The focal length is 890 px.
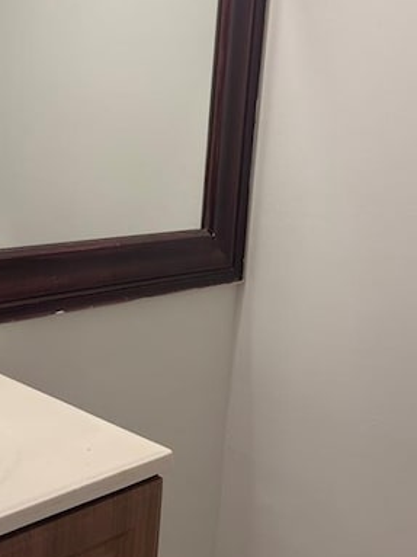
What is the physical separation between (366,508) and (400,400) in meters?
0.25

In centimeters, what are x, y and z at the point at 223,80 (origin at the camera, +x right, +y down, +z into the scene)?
(3, -42, 186)

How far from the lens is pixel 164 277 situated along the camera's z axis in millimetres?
1807

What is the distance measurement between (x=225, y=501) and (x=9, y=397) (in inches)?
35.7

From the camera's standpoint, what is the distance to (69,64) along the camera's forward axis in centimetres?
185

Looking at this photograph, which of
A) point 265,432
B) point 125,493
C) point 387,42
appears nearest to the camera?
point 125,493

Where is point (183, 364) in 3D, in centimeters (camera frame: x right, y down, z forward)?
(-5, 18, 192)

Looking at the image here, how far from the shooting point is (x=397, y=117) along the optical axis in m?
1.70

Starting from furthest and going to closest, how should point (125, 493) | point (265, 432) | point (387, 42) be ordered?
point (265, 432), point (387, 42), point (125, 493)

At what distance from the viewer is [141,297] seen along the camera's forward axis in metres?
1.76

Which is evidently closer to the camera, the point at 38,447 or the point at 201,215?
the point at 38,447

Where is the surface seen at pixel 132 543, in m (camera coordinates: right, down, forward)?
(-0.10, 0.35, 1.20)

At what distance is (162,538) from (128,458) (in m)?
0.87

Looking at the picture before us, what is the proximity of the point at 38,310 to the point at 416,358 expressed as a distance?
2.39 feet

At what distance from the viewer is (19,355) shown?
1567 mm

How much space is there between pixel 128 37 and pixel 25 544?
117cm

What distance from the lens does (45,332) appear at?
1601 millimetres

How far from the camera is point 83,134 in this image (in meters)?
1.89

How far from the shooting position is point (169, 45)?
1887 millimetres

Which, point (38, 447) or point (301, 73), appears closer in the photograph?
point (38, 447)

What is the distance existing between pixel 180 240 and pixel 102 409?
0.37 meters

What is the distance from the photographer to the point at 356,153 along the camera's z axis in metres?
1.77
